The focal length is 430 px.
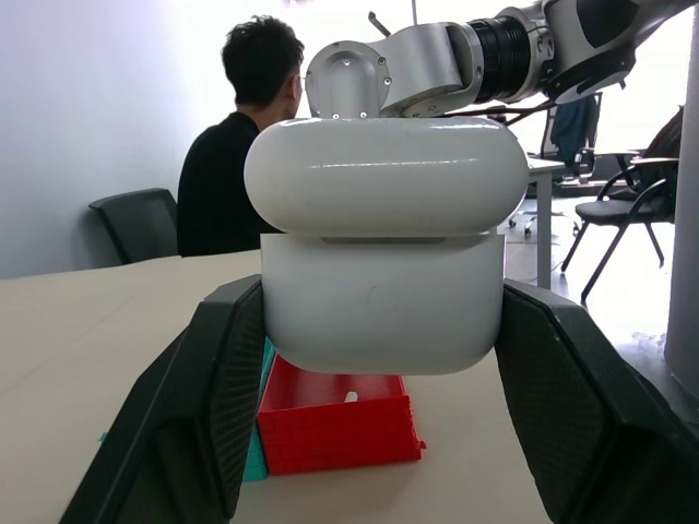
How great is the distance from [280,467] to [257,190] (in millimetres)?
183

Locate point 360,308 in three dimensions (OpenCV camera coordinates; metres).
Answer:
(0.003, 0.009, 0.085)

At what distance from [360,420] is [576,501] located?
0.151 m

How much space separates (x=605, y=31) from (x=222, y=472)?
0.329m

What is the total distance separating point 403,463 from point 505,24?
291 mm

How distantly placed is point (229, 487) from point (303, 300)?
35mm

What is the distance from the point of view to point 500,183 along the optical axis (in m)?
0.076

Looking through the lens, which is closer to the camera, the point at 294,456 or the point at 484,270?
the point at 484,270

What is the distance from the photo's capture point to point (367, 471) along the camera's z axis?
0.217 metres

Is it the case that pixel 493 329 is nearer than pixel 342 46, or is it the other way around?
pixel 493 329

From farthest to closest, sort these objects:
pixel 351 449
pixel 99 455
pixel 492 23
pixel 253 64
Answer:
pixel 253 64
pixel 492 23
pixel 351 449
pixel 99 455

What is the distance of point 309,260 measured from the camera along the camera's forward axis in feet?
0.281

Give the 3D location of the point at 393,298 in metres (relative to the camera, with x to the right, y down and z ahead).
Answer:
(0.009, 0.007, 0.084)

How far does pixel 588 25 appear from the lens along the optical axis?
27.7cm

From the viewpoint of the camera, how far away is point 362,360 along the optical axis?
0.288ft

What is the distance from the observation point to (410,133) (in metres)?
0.078

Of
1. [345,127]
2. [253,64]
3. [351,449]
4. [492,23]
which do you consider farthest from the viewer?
[253,64]

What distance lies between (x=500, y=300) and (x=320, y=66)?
0.237 metres

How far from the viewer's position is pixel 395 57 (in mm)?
283

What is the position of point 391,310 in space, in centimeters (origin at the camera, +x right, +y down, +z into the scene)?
(0.9, 0.9, 8.4)

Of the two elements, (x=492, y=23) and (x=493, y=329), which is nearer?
(x=493, y=329)

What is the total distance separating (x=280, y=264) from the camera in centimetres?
8.8

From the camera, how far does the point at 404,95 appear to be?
28.9cm
